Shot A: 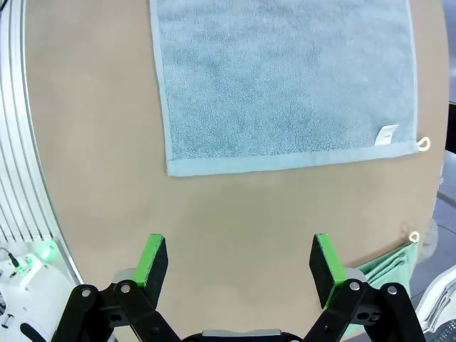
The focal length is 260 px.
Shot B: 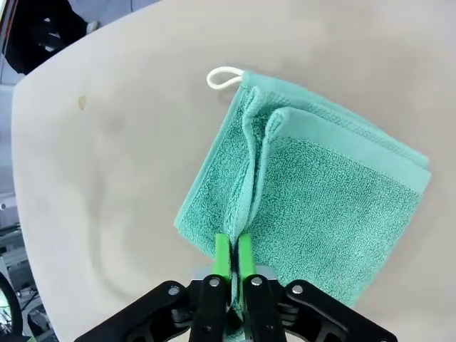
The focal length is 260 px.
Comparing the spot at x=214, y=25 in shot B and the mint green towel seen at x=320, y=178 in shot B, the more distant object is the spot at x=214, y=25 in shot B.
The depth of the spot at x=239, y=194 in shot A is 300 mm.
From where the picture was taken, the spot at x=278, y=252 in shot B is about 203 mm away.
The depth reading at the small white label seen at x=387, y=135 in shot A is 301 mm.
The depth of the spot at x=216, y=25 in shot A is 234 mm.
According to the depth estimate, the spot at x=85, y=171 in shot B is 313 mm from the camera.
